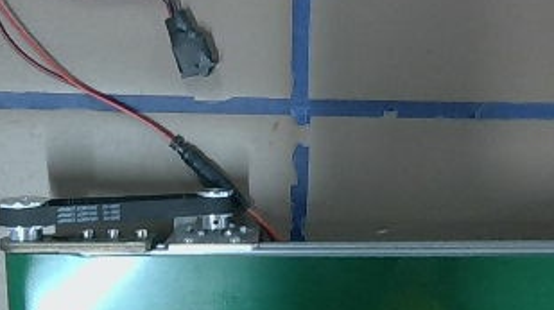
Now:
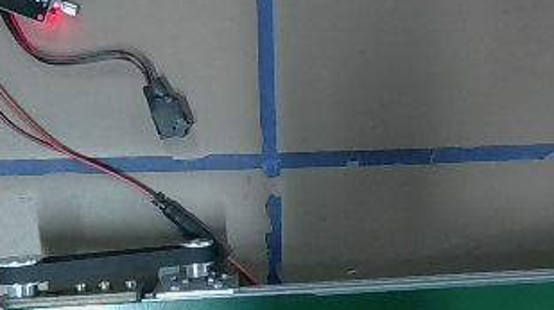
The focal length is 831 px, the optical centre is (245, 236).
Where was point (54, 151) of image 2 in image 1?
[67, 85]
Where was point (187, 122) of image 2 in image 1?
[211, 61]
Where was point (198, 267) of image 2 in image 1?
[215, 219]
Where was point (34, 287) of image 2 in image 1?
[38, 231]
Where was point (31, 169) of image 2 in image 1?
[42, 103]
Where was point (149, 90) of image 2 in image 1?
[172, 23]
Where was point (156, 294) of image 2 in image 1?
[169, 246]
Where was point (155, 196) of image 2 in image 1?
[173, 139]
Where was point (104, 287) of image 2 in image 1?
[113, 235]
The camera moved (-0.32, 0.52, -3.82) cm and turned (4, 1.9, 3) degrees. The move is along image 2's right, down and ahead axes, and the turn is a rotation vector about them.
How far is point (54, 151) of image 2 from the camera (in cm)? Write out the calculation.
Match in image 1: (67, 85)
Lens distortion: small
Without the rotation = (67, 85) rotated by (-4, -1.9, -3) degrees = (34, 153)
Shift in x = 34 - 54 = -20 px
Pixels from centre = 34 - 245 = -211 px
Depth = (focal length * move right - pixels from centre * move ahead) / shift = (831 * (-0.32) - (-211) * (-3.82)) / (-20) = (-265.92 - 806.02) / (-20) = -1071.94 / (-20) = 53.6 cm
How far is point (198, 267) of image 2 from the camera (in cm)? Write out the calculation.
Match in image 1: (215, 219)
Lens distortion: small
Without the rotation = (215, 219) rotated by (-4, -1.9, -3) degrees = (188, 279)
Shift in y = 279 - 267 = 12 px
Pixels from centre = 279 - 236 = 43 px
Depth = (focal length * move down - pixels from centre * move ahead) / shift = (831 * 0.52 - 43 * (-3.82)) / 12 = (432.12 - (-164.26)) / 12 = 596.38 / 12 = 49.7 cm
